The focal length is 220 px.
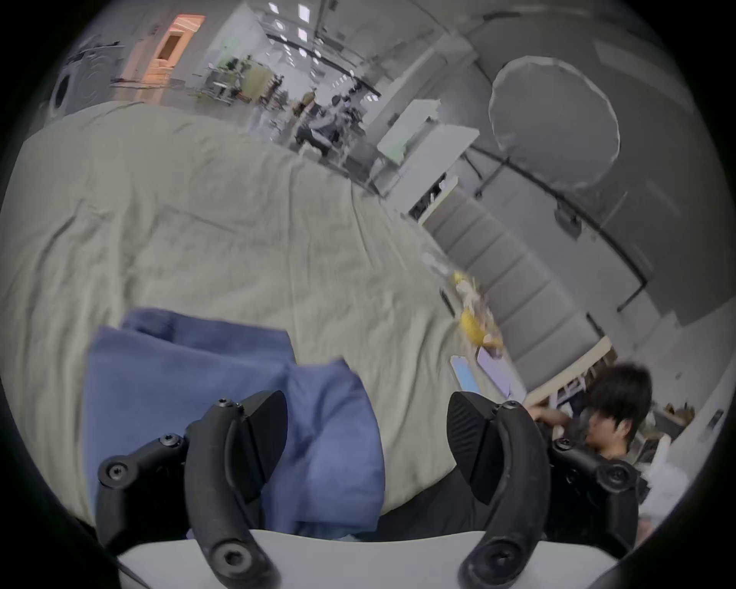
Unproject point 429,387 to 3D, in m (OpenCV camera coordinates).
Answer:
(0.106, 0.159, 0.347)

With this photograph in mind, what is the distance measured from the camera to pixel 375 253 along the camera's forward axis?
0.58 meters

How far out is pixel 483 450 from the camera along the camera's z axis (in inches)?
2.54

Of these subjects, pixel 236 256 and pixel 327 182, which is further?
pixel 327 182

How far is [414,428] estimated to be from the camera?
0.26m

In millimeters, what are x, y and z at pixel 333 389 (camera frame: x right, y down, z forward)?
(-39, 103, 224)

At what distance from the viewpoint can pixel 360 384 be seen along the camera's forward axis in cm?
25.7

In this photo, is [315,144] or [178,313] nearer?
[178,313]

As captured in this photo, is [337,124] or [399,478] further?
[337,124]

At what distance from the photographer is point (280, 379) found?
0.20 metres

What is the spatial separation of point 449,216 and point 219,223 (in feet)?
3.82

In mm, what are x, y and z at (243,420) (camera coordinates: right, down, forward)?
(-47, 47, 65)

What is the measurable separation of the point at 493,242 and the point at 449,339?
662mm

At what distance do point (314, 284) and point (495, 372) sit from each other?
23.23 inches

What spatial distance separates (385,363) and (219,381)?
229 millimetres

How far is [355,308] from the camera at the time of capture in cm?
36.5

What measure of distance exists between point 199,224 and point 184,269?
0.10 m

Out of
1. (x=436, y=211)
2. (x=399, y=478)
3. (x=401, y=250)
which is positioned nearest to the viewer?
(x=399, y=478)

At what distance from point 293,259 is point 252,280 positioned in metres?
0.10

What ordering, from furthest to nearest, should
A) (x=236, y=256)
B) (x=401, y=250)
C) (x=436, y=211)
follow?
1. (x=436, y=211)
2. (x=401, y=250)
3. (x=236, y=256)

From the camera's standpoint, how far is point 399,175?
3.41 meters

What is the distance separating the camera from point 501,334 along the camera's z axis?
806 mm

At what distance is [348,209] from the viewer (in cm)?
69.4
